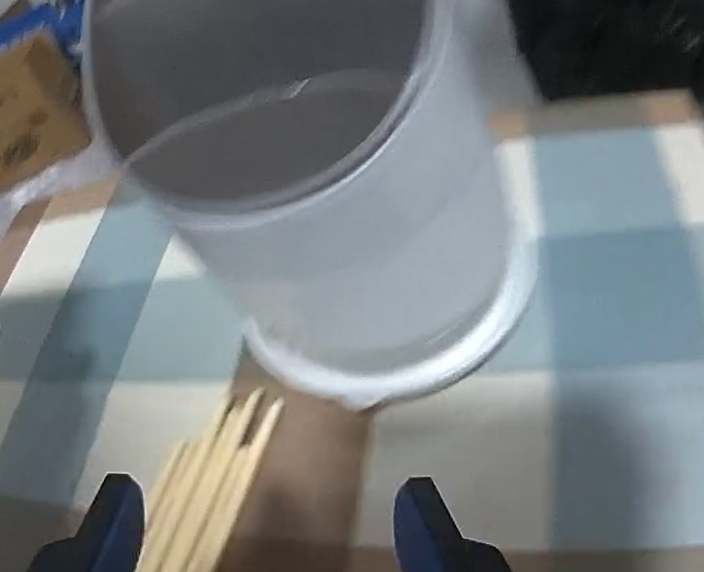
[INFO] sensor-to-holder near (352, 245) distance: 5.7 inches
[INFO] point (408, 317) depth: 6.8 inches
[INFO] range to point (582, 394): 7.2 inches
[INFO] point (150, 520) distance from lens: 7.9 inches
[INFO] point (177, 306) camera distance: 10.6 inches
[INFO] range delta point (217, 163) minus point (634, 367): -1.2 inches
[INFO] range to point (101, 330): 10.9 inches
